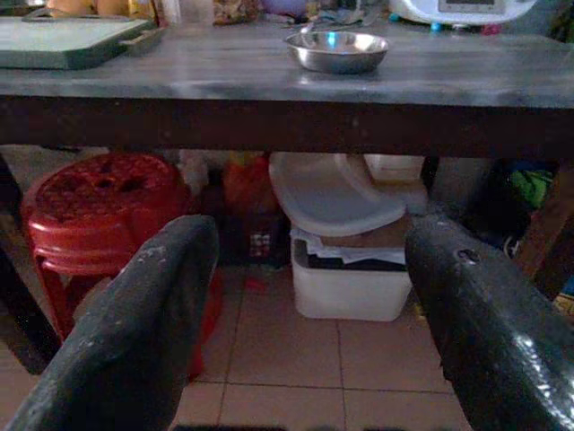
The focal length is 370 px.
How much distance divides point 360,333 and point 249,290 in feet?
1.096

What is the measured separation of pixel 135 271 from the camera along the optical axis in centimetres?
6.8

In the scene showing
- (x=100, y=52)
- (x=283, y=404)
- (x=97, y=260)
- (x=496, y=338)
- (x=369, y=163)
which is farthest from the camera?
(x=369, y=163)

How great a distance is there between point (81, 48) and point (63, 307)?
52.2 cm

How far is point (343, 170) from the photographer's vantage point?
1002 millimetres

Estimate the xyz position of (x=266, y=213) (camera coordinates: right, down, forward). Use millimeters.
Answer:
(-67, -7, 1026)

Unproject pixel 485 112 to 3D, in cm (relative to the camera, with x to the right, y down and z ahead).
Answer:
(21.4, -11.3, 40.0)

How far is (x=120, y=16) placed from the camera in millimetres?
666

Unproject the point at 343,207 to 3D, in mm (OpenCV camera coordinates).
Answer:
(129, -19, 893)

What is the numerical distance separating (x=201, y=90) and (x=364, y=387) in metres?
0.754

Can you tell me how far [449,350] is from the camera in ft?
0.242

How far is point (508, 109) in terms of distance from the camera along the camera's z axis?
39.7cm

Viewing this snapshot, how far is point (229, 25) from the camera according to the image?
73.2 cm

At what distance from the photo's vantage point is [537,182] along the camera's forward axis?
0.942 meters

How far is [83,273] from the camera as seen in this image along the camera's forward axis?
0.617 meters

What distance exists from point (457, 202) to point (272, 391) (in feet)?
2.593

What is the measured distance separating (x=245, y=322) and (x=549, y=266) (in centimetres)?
70.0

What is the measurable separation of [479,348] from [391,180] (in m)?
0.965

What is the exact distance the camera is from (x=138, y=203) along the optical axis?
630mm

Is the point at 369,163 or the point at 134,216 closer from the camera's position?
the point at 134,216

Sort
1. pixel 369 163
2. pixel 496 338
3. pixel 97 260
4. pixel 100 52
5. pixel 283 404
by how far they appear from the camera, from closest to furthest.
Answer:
pixel 496 338 < pixel 100 52 < pixel 97 260 < pixel 283 404 < pixel 369 163

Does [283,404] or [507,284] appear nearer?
[507,284]

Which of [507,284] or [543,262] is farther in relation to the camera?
[543,262]
